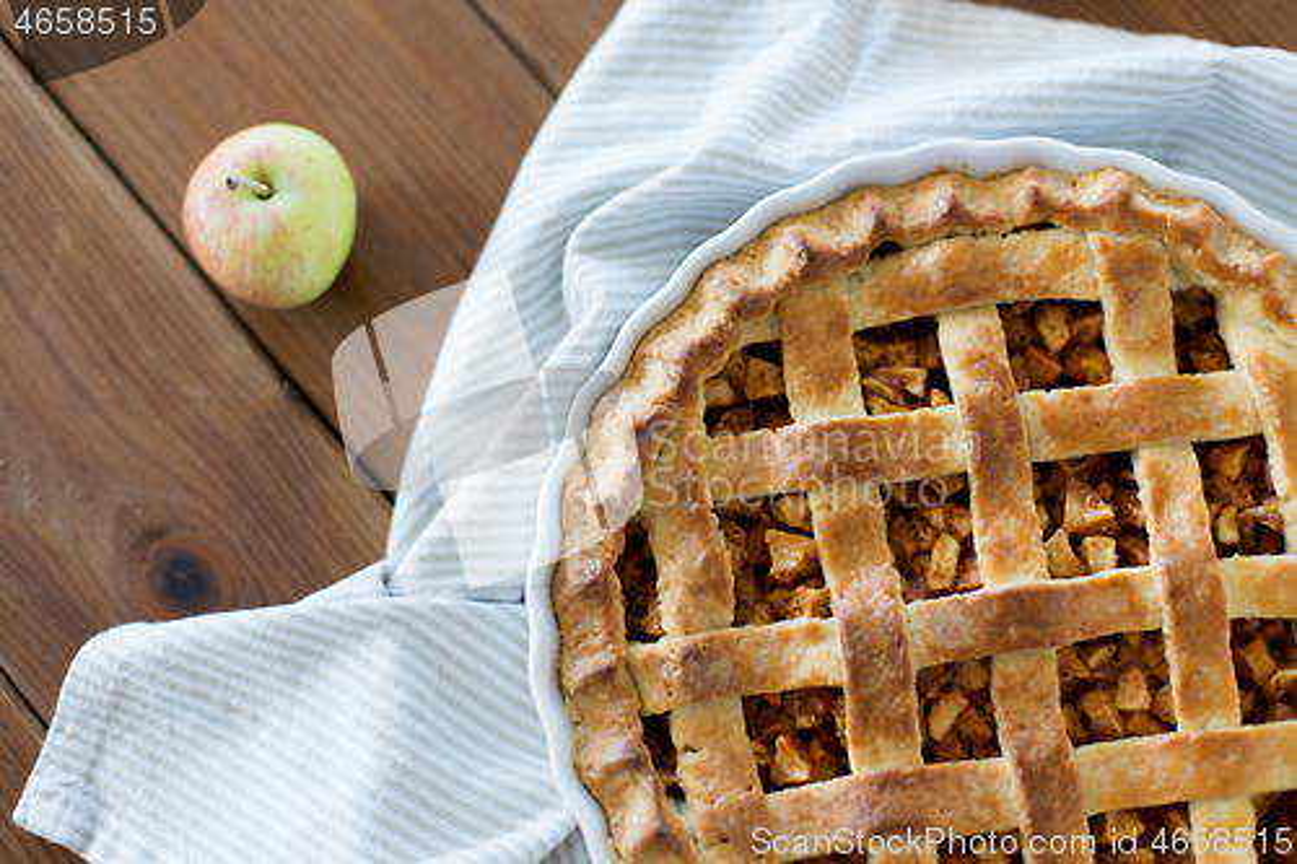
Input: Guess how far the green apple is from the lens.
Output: I'd estimate 597 millimeters.
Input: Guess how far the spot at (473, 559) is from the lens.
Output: I'd estimate 590 millimeters.
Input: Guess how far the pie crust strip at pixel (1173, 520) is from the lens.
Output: I'd estimate 531 millimeters.
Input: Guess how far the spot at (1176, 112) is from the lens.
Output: I'd estimate 593 millimeters.
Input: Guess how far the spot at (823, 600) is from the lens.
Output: I'd estimate 532 millimeters.
